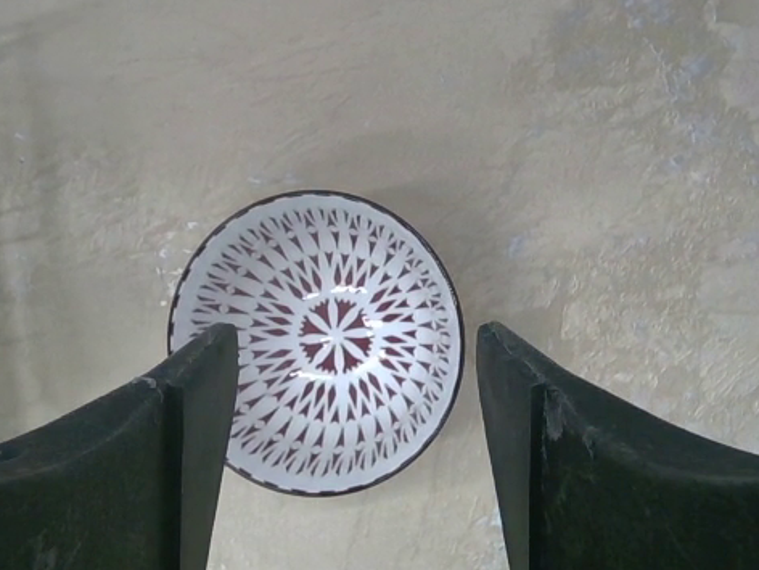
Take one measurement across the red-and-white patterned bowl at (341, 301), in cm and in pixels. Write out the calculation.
Actual span ≈ 11.5 cm
Edge pixels: (254, 204), (392, 474)
Apparent span = √((392 - 254)² + (474 - 204)²) = 303 px
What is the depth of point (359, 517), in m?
0.290
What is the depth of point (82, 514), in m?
0.067
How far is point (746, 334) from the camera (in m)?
0.267
